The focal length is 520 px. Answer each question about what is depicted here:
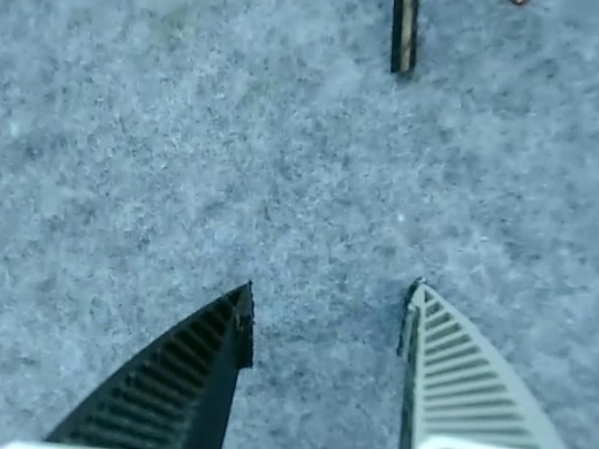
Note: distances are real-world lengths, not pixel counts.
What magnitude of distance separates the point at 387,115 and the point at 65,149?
0.274 feet

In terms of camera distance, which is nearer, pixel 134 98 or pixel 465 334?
pixel 465 334

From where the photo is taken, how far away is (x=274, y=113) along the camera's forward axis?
123 mm

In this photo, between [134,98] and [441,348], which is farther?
[134,98]

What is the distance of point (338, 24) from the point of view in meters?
0.118

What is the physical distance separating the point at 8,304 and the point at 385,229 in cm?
10.7

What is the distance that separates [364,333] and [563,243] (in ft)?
0.156

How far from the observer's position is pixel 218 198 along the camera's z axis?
0.421 feet

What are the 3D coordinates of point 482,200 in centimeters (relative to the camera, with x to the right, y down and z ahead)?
(4.0, -0.5, 11.6)

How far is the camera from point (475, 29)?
113mm

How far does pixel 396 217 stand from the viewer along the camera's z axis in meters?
0.120

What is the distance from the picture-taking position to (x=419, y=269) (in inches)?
4.74

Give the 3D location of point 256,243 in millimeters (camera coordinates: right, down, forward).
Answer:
(-11, 5, 128)

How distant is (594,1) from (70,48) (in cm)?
12.0

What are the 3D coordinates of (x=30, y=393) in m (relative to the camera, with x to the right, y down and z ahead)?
(-0.077, 0.048, 0.146)

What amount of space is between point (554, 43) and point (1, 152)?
13.8 centimetres

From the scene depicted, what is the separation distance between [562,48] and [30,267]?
0.461 ft

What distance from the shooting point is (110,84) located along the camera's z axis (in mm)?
131

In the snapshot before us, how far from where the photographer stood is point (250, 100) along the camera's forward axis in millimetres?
124

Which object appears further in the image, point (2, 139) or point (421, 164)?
point (2, 139)

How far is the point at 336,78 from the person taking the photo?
119mm
